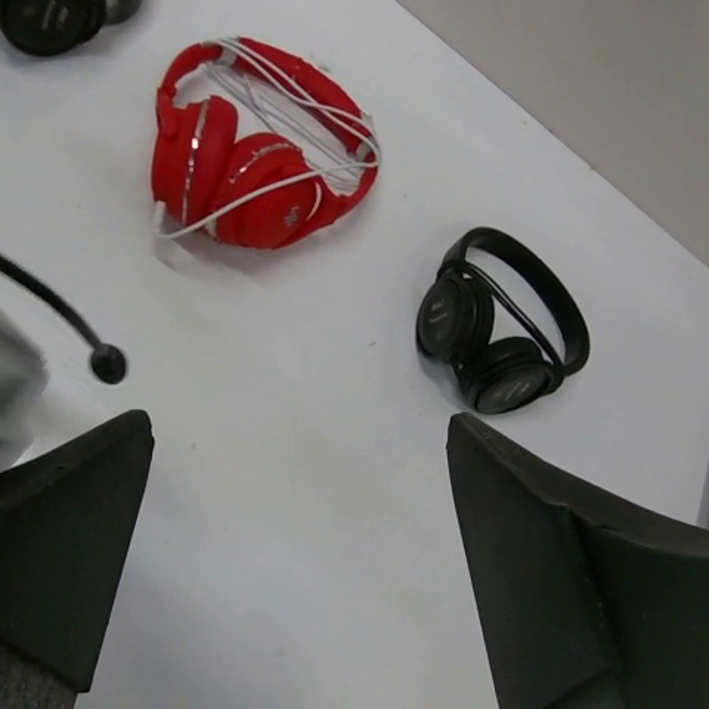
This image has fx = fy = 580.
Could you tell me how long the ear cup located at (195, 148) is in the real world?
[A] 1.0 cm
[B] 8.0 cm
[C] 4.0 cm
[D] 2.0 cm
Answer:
[B] 8.0 cm
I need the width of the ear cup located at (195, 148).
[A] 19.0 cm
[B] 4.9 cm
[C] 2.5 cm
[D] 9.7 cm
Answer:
[B] 4.9 cm
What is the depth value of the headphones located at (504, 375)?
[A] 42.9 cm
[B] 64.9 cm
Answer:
[A] 42.9 cm
